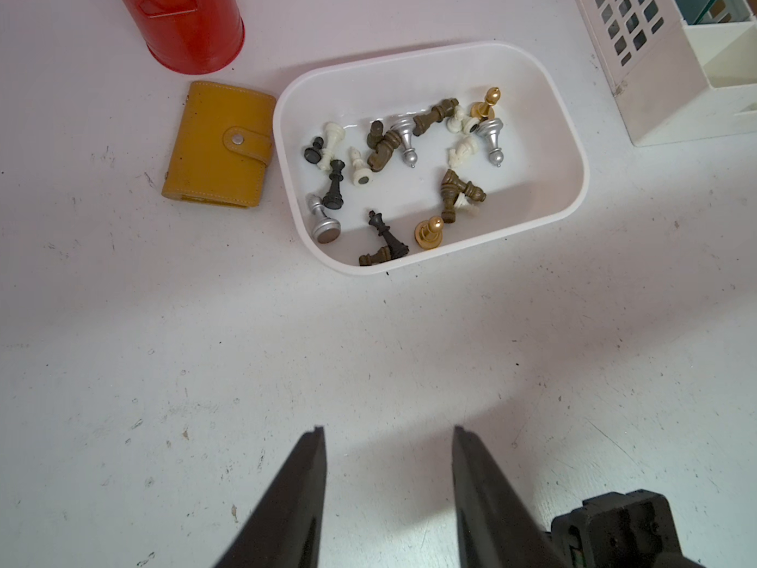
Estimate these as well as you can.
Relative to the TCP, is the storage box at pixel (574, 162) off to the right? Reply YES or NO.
YES
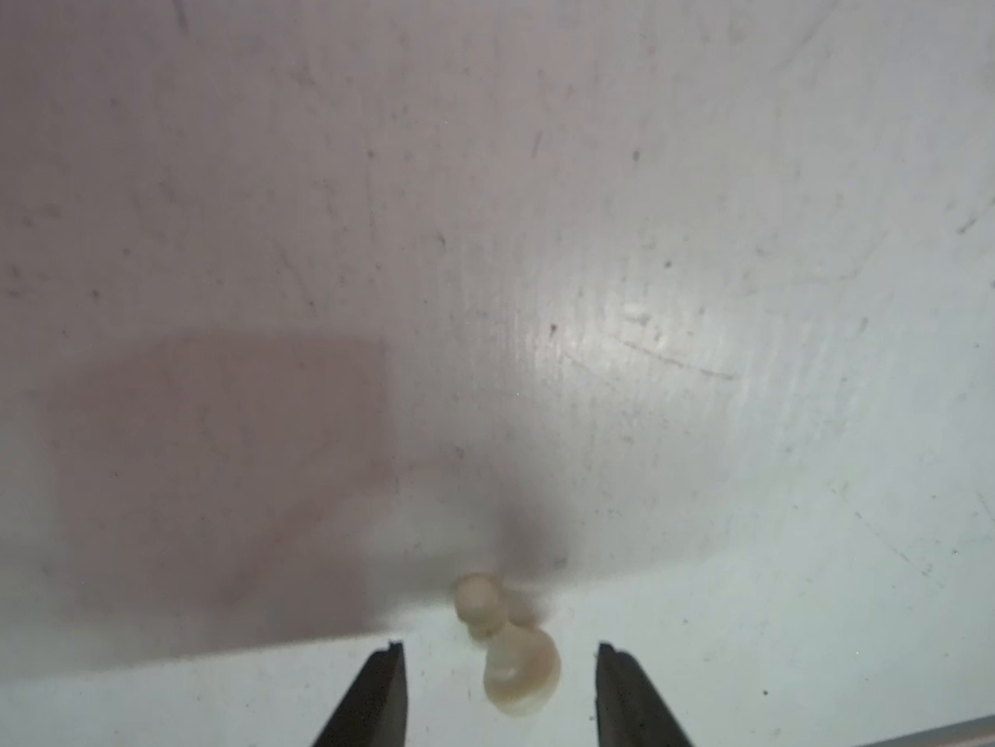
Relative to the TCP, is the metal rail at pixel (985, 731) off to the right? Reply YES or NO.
YES
